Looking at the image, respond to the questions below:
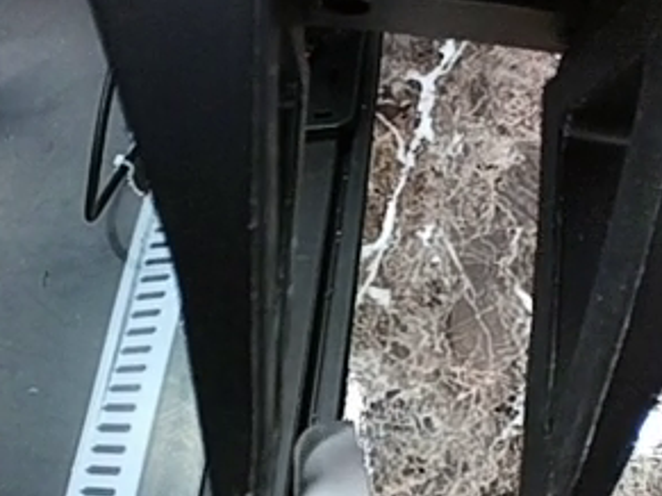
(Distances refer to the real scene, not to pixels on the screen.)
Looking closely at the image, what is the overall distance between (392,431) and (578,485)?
0.824 ft

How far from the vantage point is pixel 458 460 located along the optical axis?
309mm

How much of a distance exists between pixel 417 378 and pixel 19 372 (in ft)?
0.693

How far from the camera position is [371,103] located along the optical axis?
453 mm

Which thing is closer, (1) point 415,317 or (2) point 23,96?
(1) point 415,317

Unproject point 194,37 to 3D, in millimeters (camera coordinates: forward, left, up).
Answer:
(66, 12, 19)

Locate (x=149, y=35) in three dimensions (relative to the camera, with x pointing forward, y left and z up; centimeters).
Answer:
(6.6, 1.6, 1.9)

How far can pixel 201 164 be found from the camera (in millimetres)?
70

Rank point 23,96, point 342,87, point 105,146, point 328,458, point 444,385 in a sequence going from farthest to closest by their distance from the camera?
point 23,96 > point 105,146 > point 342,87 > point 444,385 > point 328,458

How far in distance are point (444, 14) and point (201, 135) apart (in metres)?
0.058

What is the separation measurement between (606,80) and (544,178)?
0.069 feet

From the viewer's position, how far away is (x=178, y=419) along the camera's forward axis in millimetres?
349

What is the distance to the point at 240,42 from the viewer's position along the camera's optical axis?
0.216ft

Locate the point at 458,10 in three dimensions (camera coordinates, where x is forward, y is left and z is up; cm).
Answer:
(11.1, -1.9, 3.5)

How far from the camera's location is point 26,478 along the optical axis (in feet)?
1.144

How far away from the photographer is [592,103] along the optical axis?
102 millimetres

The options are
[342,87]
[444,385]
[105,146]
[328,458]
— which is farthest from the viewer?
[105,146]

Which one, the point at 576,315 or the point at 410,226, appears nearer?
the point at 576,315

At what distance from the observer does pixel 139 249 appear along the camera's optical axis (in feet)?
1.385

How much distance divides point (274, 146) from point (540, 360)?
0.051 metres

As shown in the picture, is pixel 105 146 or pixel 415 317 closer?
pixel 415 317

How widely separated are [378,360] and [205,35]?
0.959ft

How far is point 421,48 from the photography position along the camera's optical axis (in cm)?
47.6
